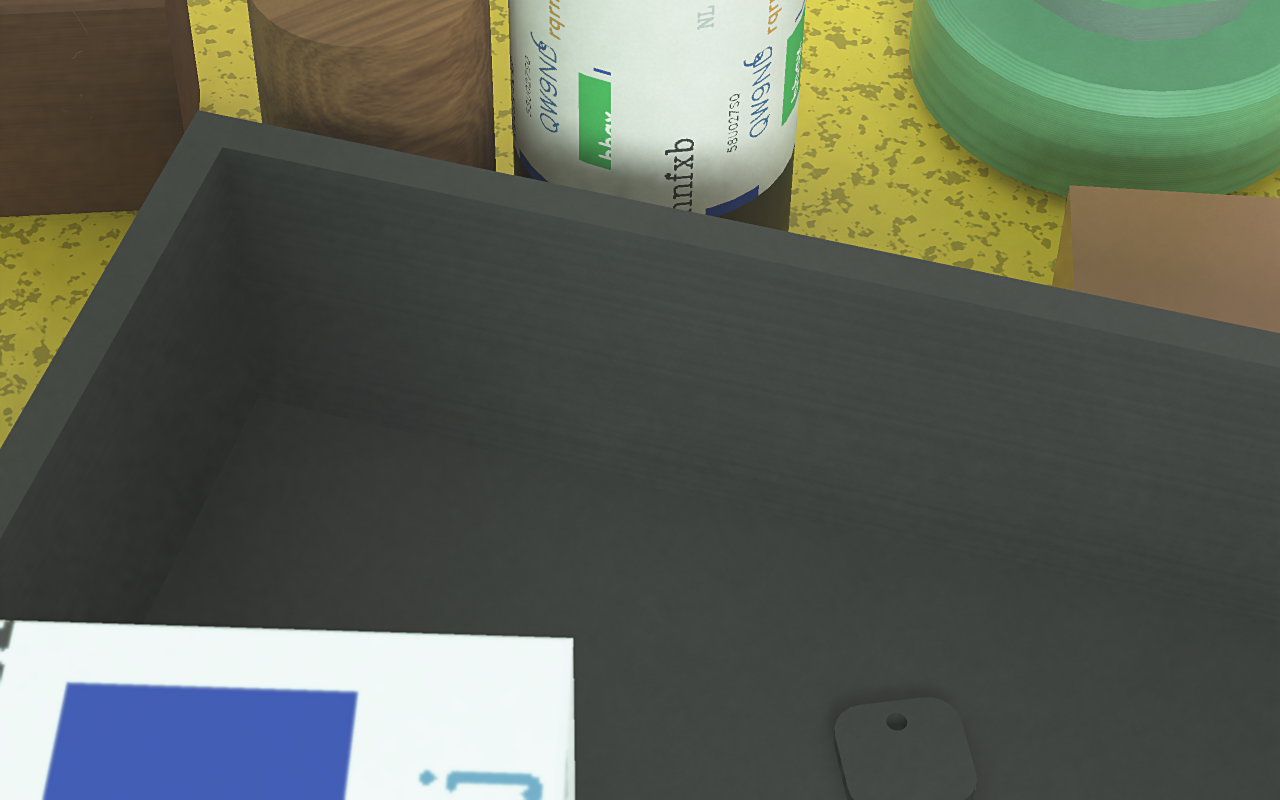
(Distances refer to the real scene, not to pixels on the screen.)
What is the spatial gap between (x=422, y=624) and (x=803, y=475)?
3.19 inches

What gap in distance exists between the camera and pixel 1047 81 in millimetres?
598

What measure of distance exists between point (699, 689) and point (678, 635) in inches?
0.53

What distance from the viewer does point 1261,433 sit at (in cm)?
49.9

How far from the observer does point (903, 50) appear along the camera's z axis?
65.5 centimetres

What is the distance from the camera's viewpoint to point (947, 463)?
0.529 meters

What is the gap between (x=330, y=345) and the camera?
0.555m

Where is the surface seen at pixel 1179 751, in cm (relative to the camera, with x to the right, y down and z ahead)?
(10.2, 6.7, 51.7)

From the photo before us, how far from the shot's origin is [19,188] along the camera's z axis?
0.606 metres

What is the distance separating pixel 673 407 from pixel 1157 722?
4.40 inches

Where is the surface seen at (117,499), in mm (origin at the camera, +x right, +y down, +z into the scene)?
(-97, 18, 506)

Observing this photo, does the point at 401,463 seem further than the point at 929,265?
Yes

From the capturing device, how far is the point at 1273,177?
62.7 centimetres

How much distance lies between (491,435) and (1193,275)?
146 mm

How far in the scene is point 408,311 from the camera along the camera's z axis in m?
0.540

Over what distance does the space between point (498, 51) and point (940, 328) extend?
0.189 metres

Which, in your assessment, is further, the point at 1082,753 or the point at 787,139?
the point at 787,139

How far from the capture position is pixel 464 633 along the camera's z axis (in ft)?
1.751

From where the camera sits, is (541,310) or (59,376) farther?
(541,310)

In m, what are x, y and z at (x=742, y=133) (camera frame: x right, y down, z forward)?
(0.021, -0.053, 0.546)

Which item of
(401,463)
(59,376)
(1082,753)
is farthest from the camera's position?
(401,463)

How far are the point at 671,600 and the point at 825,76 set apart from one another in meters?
0.164

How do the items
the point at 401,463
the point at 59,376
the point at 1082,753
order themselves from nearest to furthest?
the point at 59,376
the point at 1082,753
the point at 401,463
